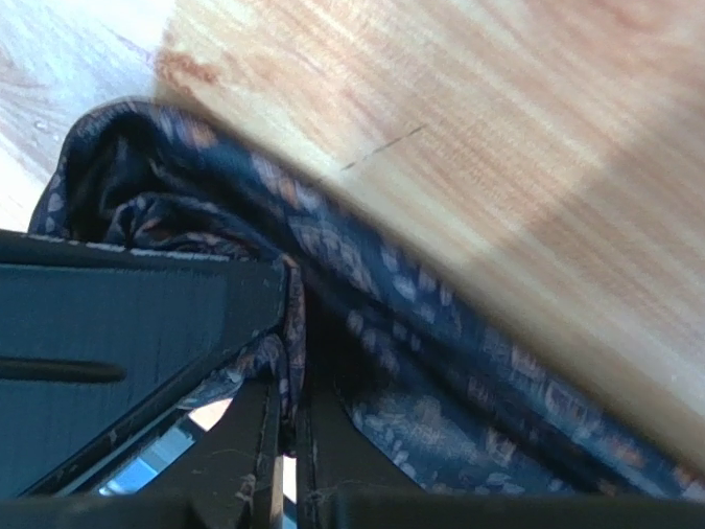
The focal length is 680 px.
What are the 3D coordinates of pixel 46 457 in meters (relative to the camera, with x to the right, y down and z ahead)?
(-0.054, 0.034, 0.113)

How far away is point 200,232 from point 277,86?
0.041 meters

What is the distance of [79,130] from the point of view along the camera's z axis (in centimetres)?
13.8

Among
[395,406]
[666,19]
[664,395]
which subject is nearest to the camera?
[666,19]

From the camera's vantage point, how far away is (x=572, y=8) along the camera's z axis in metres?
0.076

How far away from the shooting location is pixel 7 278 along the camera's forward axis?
0.395ft

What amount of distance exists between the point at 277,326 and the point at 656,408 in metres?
0.066

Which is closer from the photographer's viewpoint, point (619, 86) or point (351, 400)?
point (619, 86)

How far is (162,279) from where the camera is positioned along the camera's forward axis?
0.125 m

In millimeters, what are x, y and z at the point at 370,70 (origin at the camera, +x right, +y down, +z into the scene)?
(2, -27, 97)

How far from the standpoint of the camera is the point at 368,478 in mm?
84

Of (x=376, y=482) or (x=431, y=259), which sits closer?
(x=376, y=482)

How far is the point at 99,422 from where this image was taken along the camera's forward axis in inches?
4.57

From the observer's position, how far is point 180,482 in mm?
80

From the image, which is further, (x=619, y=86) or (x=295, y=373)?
(x=295, y=373)

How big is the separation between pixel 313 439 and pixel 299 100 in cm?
5.3

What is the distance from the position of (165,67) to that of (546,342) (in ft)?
0.274

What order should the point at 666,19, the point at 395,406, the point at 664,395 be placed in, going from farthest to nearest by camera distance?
the point at 395,406
the point at 664,395
the point at 666,19

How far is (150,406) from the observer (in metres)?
0.118

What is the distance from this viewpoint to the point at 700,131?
78 mm

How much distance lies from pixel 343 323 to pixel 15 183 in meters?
0.137

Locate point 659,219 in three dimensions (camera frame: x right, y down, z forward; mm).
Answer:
(38, -6, 88)

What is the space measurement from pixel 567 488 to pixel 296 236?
6.9 cm
